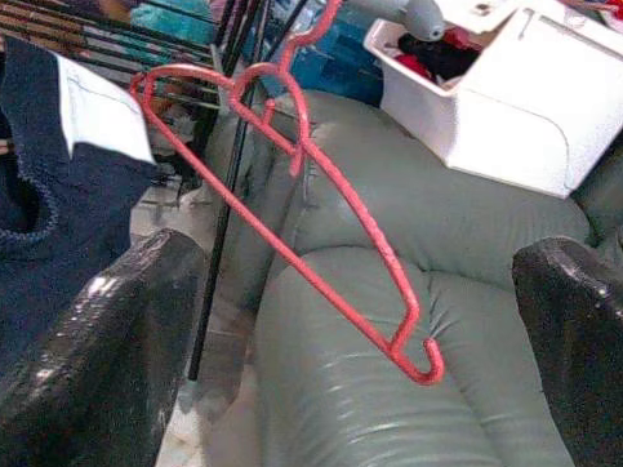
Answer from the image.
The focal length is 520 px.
**How far from the white box near [524, 84] is the surface at [92, 386]?**
About 87.9 cm apart.

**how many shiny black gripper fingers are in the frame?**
two, one each side

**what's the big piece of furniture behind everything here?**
It's a padded grey-green sofa or armchair that looks like leather.

**Of the surface at [301, 227] and the surface at [57, 120], which lies nearer to the camera?**
The surface at [57, 120] is closer.

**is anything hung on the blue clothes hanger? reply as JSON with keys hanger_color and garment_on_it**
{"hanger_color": "red, not blue", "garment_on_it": false}

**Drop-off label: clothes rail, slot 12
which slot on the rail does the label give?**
slot 12

**The white box near [524, 84] and the surface at [561, 416]: which one is nearer to the camera?**
The surface at [561, 416], by the look of it.

